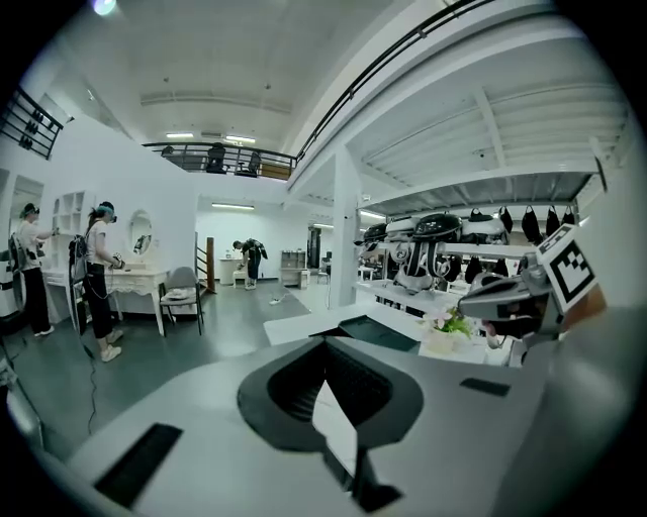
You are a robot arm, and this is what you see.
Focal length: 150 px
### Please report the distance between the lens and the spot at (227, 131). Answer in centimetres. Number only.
463.3

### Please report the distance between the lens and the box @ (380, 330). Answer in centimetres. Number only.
47.5

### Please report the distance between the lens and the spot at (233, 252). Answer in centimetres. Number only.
416.8

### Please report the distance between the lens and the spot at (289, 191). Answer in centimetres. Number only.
367.0

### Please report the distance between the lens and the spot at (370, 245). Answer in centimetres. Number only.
133.9

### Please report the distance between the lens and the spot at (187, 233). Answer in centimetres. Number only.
170.8

